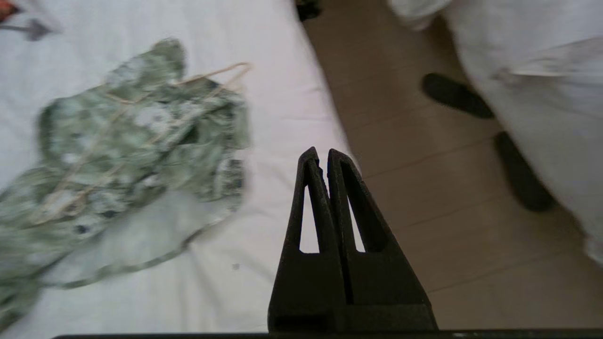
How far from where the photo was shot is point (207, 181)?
44.3 centimetres

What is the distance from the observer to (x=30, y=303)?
427 mm

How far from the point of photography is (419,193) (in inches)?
40.48

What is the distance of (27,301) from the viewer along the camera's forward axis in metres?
0.423

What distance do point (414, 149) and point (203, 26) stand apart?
806 mm

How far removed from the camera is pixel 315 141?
481mm

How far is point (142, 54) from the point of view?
581 millimetres

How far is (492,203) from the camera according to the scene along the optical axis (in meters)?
0.981

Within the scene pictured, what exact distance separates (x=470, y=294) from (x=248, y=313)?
789 millimetres

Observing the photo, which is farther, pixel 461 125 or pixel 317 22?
pixel 317 22

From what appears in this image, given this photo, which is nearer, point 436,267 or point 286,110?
point 286,110

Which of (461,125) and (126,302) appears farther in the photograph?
(461,125)

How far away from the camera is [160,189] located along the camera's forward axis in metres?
0.467

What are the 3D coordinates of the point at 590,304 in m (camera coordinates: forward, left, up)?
(0.838, -0.816, -0.381)

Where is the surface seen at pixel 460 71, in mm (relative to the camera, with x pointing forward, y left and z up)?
(1202, -636, 396)

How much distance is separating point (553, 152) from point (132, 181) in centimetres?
77.6

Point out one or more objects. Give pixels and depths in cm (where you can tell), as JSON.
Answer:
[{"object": "shirt", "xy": [127, 145], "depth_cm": 48.6}, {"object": "hanger", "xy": [120, 99]}]
